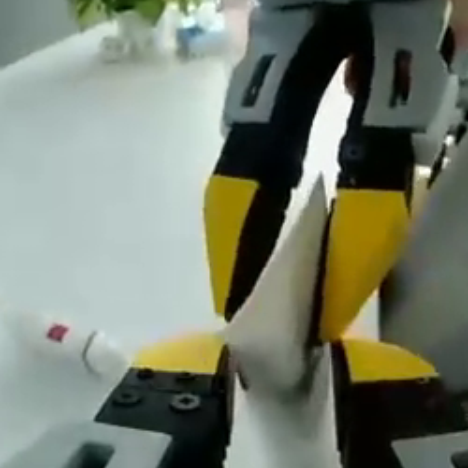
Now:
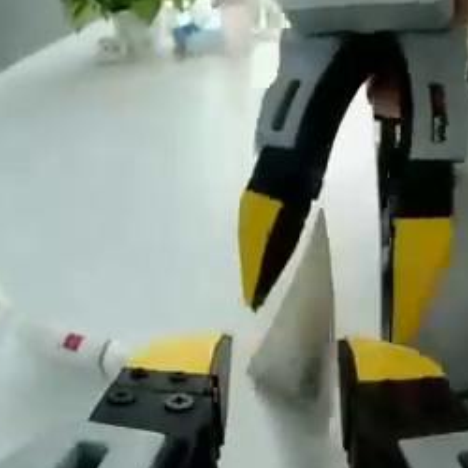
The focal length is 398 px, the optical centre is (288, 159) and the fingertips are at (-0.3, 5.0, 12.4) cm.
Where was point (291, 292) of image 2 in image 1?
[274, 285]
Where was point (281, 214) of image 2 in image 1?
[258, 196]
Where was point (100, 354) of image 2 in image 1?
[84, 346]
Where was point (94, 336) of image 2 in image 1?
[79, 327]
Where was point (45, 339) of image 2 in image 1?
[30, 329]
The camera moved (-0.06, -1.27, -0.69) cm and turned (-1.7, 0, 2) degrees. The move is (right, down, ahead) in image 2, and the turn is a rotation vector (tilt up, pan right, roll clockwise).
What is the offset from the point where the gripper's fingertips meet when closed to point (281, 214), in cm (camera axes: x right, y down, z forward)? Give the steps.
Match in image 1: (258, 196)
Lens distortion: small
Corrected for the turn = (258, 196) rotated by (1.7, 0, -2) degrees = (259, 185)
Disparity in y = 185 - 214 = -29 px
Pixels from centre = 185 - 159 = 26 px
Depth = (focal length * move down - pixels from centre * move ahead) / disparity = (398 * (-1.27) - 26 * (-0.69)) / (-29) = (-505.46 - (-17.94)) / (-29) = -487.52 / (-29) = 16.8 cm
Right of the camera = (x - centre x) * depth / focal length = (281 - 288) * 16.8 / 398 = -0.3 cm
Down from the camera = (y - centre y) * depth / focal length = (214 - 159) * 16.8 / 398 = 2.3 cm
Offset = (right, down, depth) - fingertips = (-0.3, 2.3, 16.8) - (-0.3, 5.0, 12.4) = (0.0, -2.7, 4.4) cm
Between the fingers? no
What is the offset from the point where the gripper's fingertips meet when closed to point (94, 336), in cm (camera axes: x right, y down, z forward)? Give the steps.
Match in image 1: (79, 327)
Lens distortion: significant, but it mostly cancels in the depth
Corrected for the turn = (79, 327) rotated by (1.7, 0, -2) degrees = (87, 320)
Disparity in y = 320 - 336 = -16 px
Pixels from centre = 320 - 159 = 161 px
Depth = (focal length * move down - pixels from centre * move ahead) / disparity = (398 * (-1.27) - 161 * (-0.69)) / (-16) = (-505.46 - (-111.09)) / (-16) = -394.37 / (-16) = 24.6 cm
Right of the camera: about -14.2 cm
Down from the camera: about 13.0 cm
Offset = (right, down, depth) - fingertips = (-14.2, 13.0, 24.6) - (-0.3, 5.0, 12.4) = (-13.9, 8.0, 12.2) cm
Between the fingers? no
